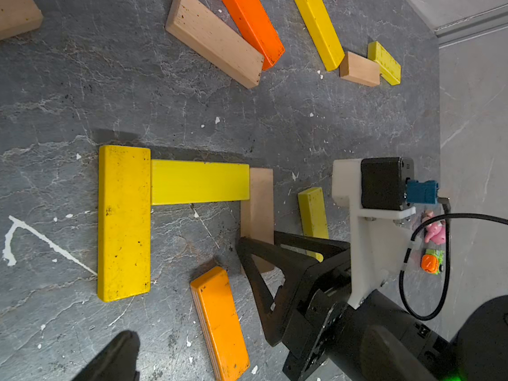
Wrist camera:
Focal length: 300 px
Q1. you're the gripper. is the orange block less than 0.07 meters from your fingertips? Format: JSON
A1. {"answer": false}

